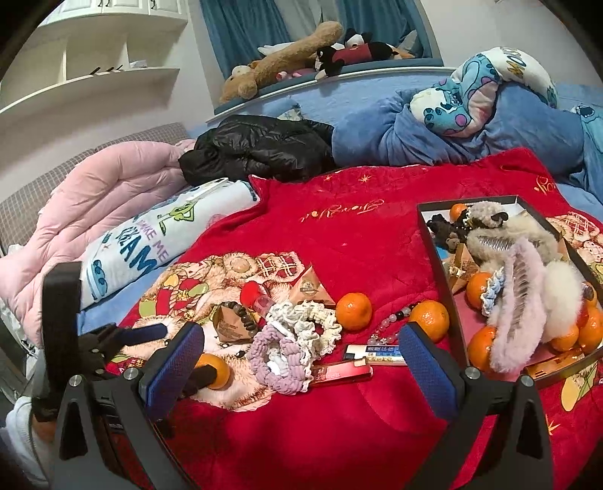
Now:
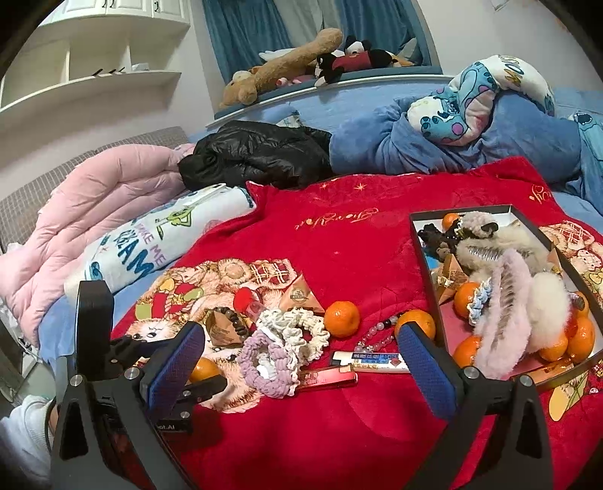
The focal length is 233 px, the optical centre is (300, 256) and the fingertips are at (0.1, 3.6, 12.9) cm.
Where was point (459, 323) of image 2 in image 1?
[472, 314]
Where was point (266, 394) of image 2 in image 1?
[278, 391]
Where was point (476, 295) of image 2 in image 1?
[490, 285]
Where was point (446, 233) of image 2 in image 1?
[454, 223]
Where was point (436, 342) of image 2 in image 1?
[450, 333]
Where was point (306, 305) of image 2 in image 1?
[317, 298]
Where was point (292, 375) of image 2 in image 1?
[305, 371]
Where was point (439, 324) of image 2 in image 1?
[453, 314]
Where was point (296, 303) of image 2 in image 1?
[306, 296]
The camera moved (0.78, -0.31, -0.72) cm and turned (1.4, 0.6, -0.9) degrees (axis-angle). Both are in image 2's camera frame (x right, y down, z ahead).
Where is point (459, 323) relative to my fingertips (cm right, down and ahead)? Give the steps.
In image 1: (472, 314)
Lens distortion: too large to triangulate
Estimated depth ≈ 18.9 cm
Right of the camera ≈ 16.1 cm
Down from the camera ≈ 6.8 cm
Offset = (right, down, depth) − fingertips = (16.1, 6.8, 18.9) − (0.1, 3.6, 12.9) = (16.0, 3.2, 6.0) cm
Between the fingers? no
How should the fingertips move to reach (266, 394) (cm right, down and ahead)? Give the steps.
In image 1: (278, 391)
Lens distortion: too large to triangulate
Estimated depth ≈ 18.6 cm
Right of the camera ≈ -3.2 cm
Down from the camera ≈ 12.7 cm
Offset = (right, down, depth) − fingertips = (-3.2, 12.7, 18.6) − (0.1, 3.6, 12.9) = (-3.3, 9.1, 5.7) cm
Between the fingers? no
